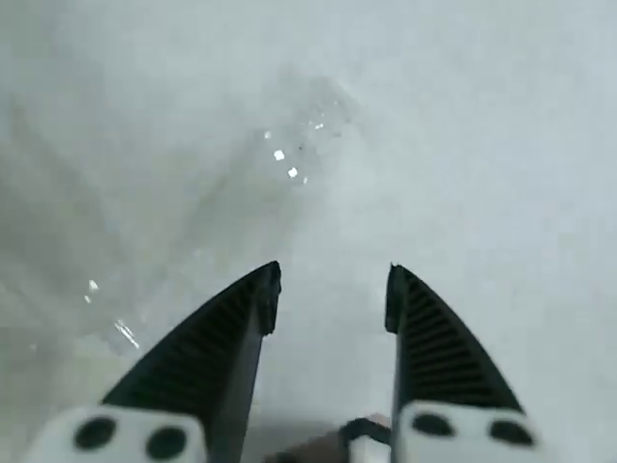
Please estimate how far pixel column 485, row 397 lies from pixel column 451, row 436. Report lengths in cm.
1.5 cm.
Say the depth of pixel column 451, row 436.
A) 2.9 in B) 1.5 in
A
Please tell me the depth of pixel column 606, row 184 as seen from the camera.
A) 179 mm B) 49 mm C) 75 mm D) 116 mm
A
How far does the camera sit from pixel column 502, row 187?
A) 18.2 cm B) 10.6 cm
A
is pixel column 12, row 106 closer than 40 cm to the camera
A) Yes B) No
A
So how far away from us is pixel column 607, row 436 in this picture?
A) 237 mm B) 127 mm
A
